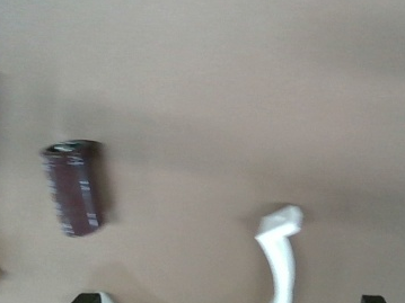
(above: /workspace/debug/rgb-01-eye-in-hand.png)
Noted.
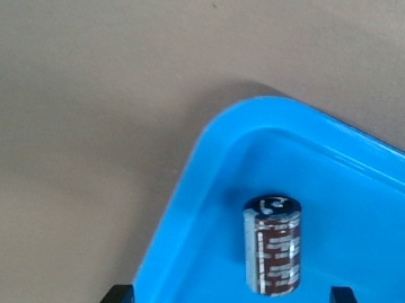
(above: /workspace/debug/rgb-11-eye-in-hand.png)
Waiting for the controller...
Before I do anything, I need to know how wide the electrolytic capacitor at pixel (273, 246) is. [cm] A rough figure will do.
3 centimetres
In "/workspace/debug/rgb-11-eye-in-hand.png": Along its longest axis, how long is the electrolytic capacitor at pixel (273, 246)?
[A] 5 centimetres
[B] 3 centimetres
A
